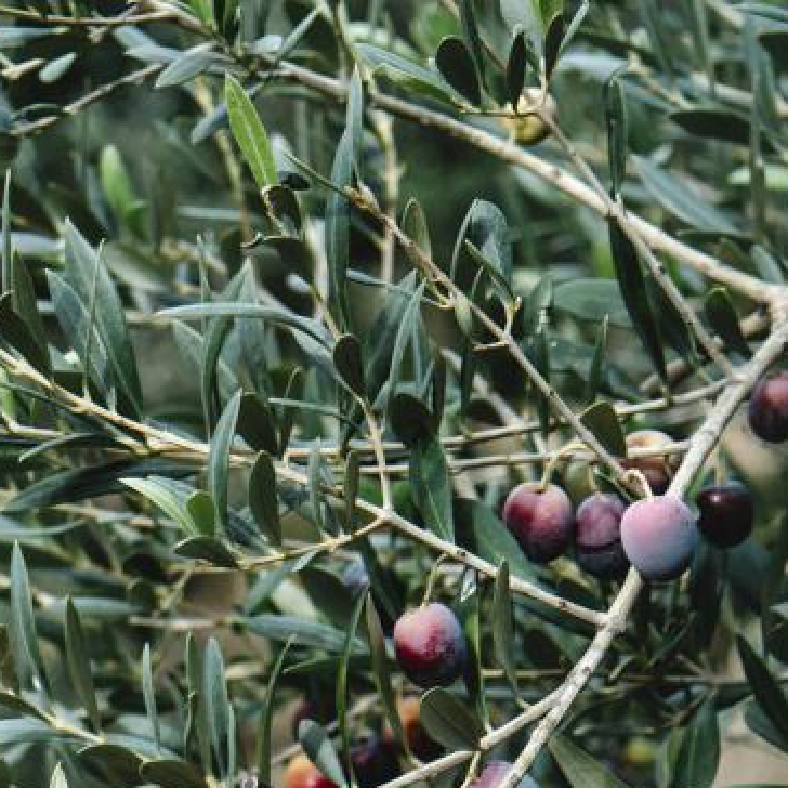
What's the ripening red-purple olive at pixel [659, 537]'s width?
1.8 cm
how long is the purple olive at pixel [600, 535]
2.2 cm
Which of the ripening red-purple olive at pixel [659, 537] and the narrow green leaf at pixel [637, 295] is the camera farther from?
the narrow green leaf
